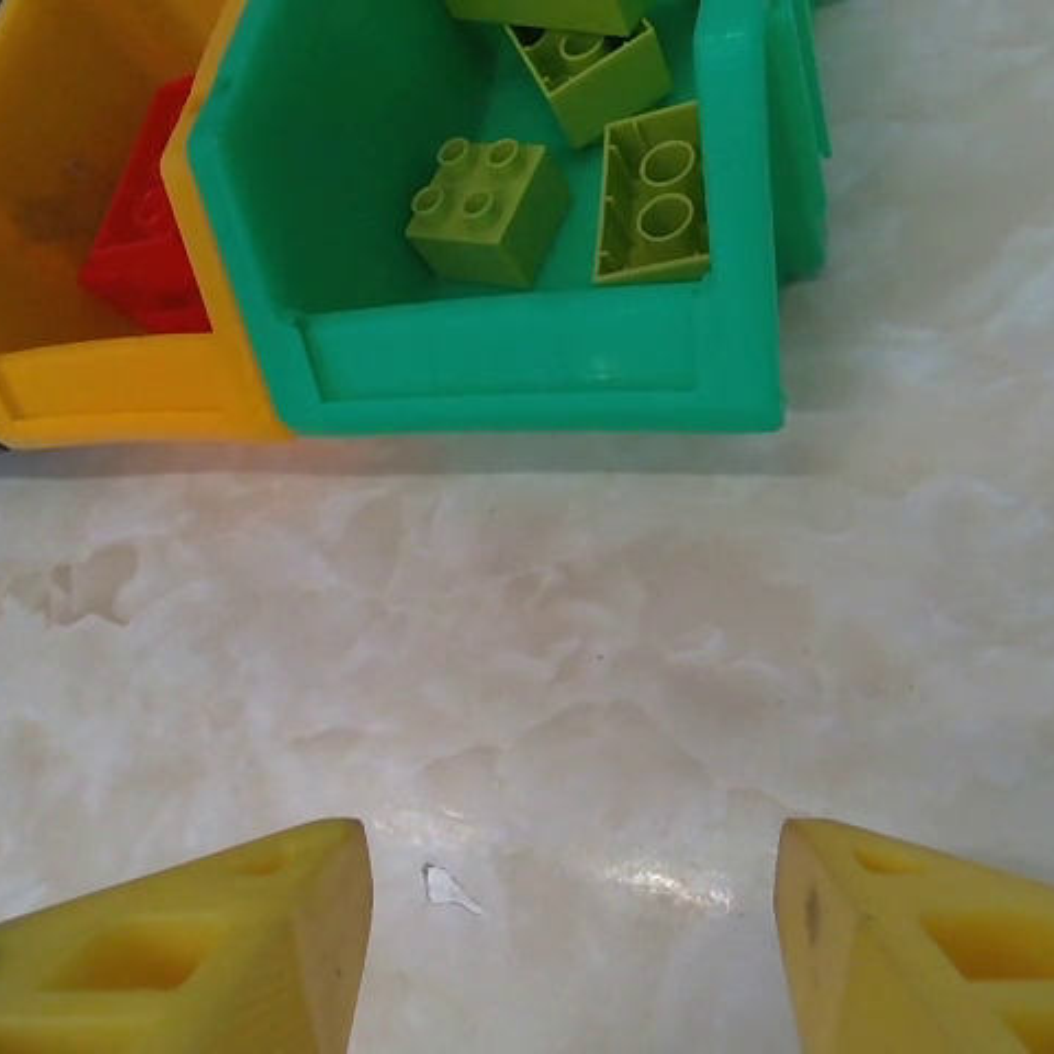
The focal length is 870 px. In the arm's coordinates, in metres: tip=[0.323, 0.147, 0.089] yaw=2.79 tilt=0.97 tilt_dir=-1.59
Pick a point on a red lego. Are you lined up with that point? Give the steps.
Red lego: pixel (148, 242)
Going straight down, the gripper lands at: (755, 896)
Offset right in the picture ~ -0.135 m
Offset up in the picture ~ 0.161 m
Picture right, in the arm's axes = (cos(yaw), sin(yaw)) = (cos(2.79), sin(2.79)) = (-0.939, 0.344)
Picture up, in the arm's axes = (-sin(yaw), cos(yaw)) = (-0.344, -0.939)
Move = offset right * picture right + offset up * picture up = -0.135 * (-0.939, 0.344) + 0.161 * (-0.344, -0.939) = (0.071, -0.198) m
New position = tip + move = (0.323, 0.147) + (0.071, -0.198) = (0.394, -0.051) m
Distance to move = sqrt(0.071**2 + (-0.198)**2) = 0.210 m
Lined up (within 0.02 m)? 0.210 >= 0.02, so no
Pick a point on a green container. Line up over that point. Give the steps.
Green container: pixel (525, 365)
Going straight down, the gripper lands at: (755, 896)
Offset right in the picture ~ -0.028 m
Offset up in the picture ~ 0.099 m
Picture right, in the arm's axes = (cos(yaw), sin(yaw)) = (cos(2.79), sin(2.79)) = (-0.939, 0.344)
Picture up, in the arm's axes = (-sin(yaw), cos(yaw)) = (-0.344, -0.939)
Move = offset right * picture right + offset up * picture up = -0.028 * (-0.939, 0.344) + 0.099 * (-0.344, -0.939) = (-0.008, -0.103) m
New position = tip + move = (0.323, 0.147) + (-0.008, -0.103) = (0.315, 0.044) m
Distance to move = sqrt((-0.008)**2 + (-0.103)**2) = 0.103 m
Lined up before the move (within 0.02 m)? 0.103 >= 0.02, so no
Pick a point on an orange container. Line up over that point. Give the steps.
Orange container: pixel (108, 385)
Going straight down, the gripper lands at: (755, 896)
Offset right in the picture ~ -0.154 m
Offset up in the picture ~ 0.129 m
Picture right, in the arm's axes = (cos(yaw), sin(yaw)) = (cos(2.79), sin(2.79)) = (-0.939, 0.344)
Picture up, in the arm's axes = (-sin(yaw), cos(yaw)) = (-0.344, -0.939)
Move = offset right * picture right + offset up * picture up = -0.154 * (-0.939, 0.344) + 0.129 * (-0.344, -0.939) = (0.100, -0.174) m
New position = tip + move = (0.323, 0.147) + (0.100, -0.174) = (0.423, -0.027) m
Distance to move = sqrt(0.100**2 + (-0.174)**2) = 0.201 m
Lined up before the move (within 0.02 m)? 0.201 >= 0.02, so no
